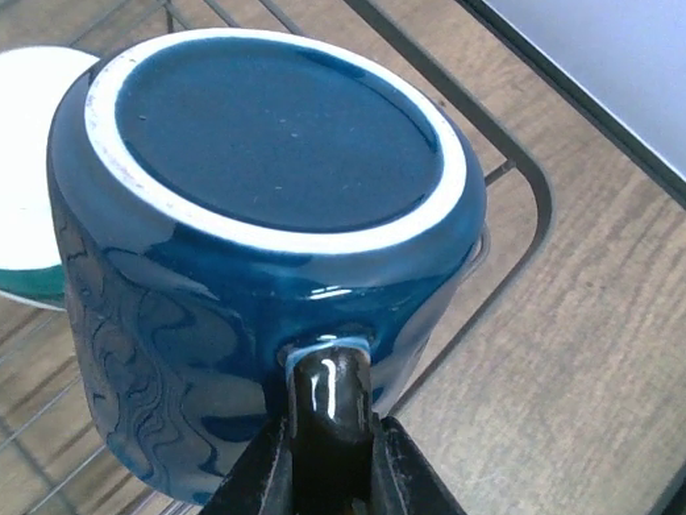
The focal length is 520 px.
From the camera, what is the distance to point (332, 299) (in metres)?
0.076

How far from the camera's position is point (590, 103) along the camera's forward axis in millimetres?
347

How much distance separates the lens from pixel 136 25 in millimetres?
289

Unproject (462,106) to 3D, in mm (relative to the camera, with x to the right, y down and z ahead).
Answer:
(69, -88, 302)

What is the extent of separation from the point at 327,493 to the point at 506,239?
0.239 metres

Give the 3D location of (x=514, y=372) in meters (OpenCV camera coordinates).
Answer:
(0.091, 0.061, 0.275)

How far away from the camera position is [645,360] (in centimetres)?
28.9

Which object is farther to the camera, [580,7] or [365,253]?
[580,7]

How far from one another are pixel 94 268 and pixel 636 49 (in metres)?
0.355

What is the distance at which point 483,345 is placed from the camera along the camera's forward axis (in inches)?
10.88

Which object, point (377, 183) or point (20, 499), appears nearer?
point (377, 183)

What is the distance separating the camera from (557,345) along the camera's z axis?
0.927 ft

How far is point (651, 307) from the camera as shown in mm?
297

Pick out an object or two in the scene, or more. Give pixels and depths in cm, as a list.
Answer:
- dark blue mug (235, 281): 7.3 cm

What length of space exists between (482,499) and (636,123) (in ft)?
0.867

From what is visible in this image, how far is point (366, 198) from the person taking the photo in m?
0.087

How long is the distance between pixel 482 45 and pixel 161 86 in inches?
10.87

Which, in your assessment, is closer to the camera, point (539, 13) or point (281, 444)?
point (281, 444)
